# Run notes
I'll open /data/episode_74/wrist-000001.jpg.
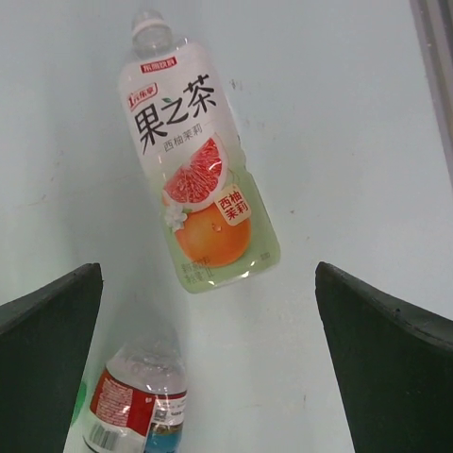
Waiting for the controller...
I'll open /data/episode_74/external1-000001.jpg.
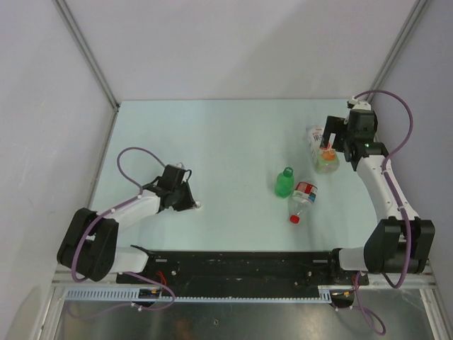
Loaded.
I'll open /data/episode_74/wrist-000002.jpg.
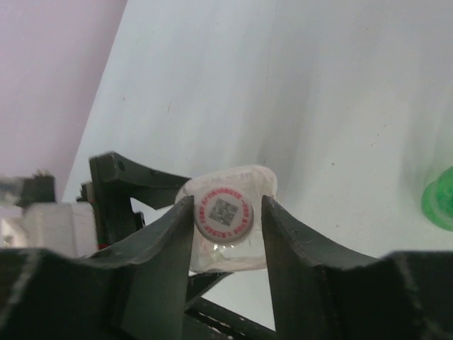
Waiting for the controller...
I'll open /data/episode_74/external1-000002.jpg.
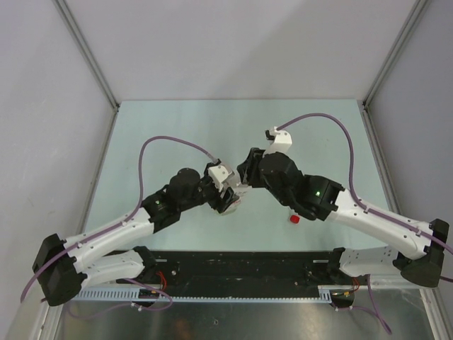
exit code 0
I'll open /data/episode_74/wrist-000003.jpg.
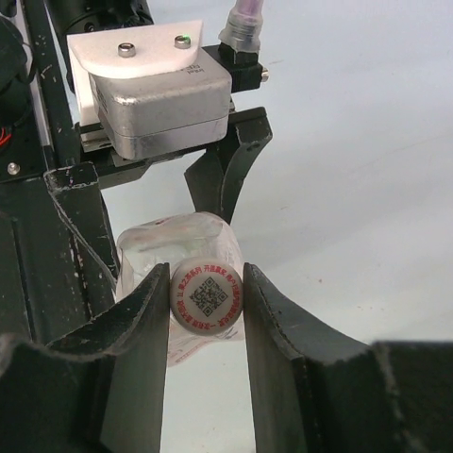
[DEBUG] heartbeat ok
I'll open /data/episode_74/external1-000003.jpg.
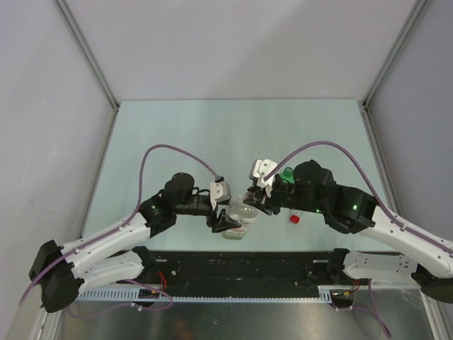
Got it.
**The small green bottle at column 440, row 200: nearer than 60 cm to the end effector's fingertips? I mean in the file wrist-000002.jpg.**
Yes

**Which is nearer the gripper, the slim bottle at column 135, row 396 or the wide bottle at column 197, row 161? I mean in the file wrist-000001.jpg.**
The wide bottle

